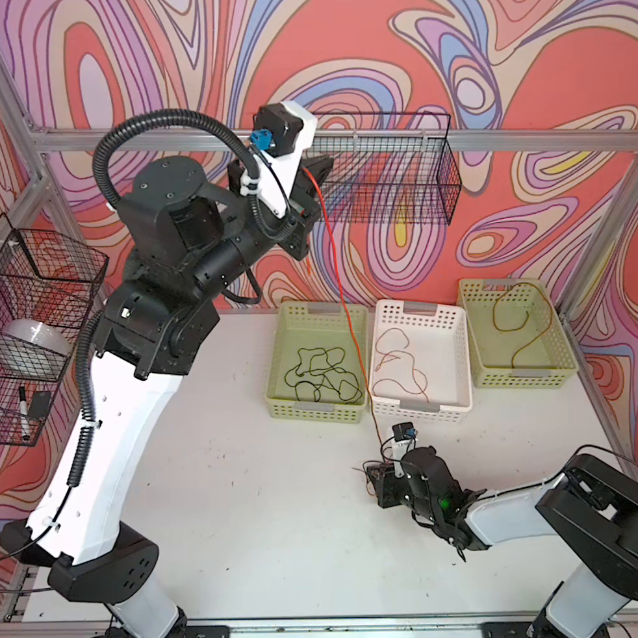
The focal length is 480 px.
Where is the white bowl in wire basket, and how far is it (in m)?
(44, 339), 0.745 m
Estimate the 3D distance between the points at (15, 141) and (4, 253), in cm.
24.9
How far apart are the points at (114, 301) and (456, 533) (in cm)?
56.0
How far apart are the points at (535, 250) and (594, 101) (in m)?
0.344
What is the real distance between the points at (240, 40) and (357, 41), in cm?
20.5
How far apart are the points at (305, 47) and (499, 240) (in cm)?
61.7
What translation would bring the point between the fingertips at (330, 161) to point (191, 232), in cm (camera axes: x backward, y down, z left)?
12.8, 10.9, 11.4
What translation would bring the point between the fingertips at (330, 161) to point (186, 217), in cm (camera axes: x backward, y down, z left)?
14.1, 10.2, 11.5
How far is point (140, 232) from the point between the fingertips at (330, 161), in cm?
23.7
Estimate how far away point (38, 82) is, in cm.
85.2
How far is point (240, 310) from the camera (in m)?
1.264
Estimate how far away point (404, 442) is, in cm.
82.9
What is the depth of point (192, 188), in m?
0.360
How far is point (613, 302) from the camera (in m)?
1.095
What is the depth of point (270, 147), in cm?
38.9
